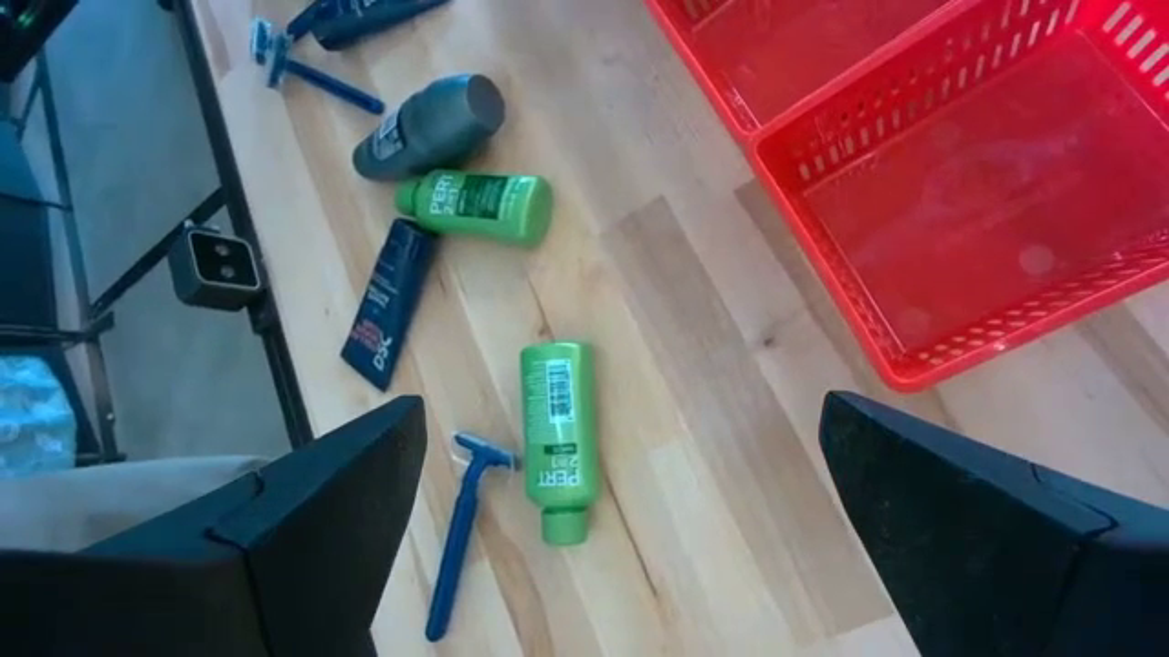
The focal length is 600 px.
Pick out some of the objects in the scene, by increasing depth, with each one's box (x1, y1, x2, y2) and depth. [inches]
- red plastic basket: [747, 0, 1169, 391]; 9.7 in
- green bottle: [521, 341, 599, 546]; 11.3 in
- red plastic basket: [647, 0, 946, 144]; 11.7 in
- green bottle: [395, 170, 552, 246]; 12.4 in
- blue razor: [426, 433, 519, 642]; 12.7 in
- dark gray bottle: [353, 75, 504, 181]; 12.9 in
- blue razor: [250, 18, 385, 115]; 17.5 in

